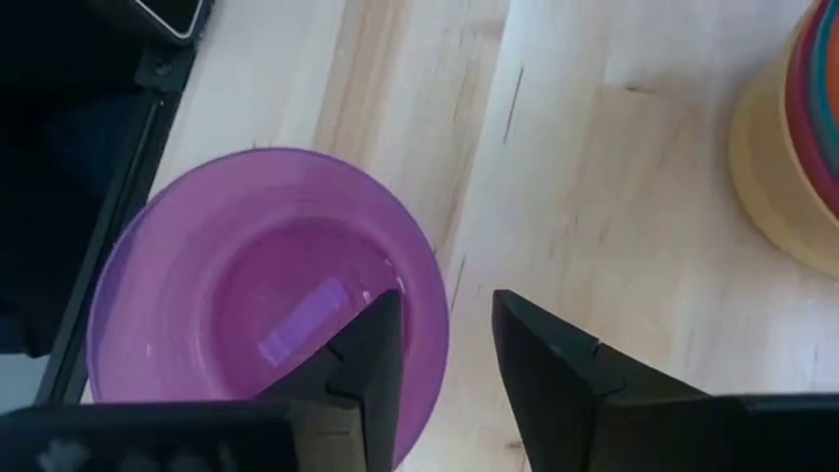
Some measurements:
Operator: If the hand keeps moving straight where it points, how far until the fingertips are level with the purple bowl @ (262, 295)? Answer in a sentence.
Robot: Depth-wise, along the approach, the purple bowl @ (262, 295) lies in front of the fingers by 6 centimeters.
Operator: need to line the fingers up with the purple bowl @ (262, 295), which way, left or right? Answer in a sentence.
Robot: The lateral correction needed for the purple bowl @ (262, 295) is to the left.
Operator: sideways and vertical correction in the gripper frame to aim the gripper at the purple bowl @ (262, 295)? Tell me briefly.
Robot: You'd move 8 centimeters to the left and 3 centimeters down.
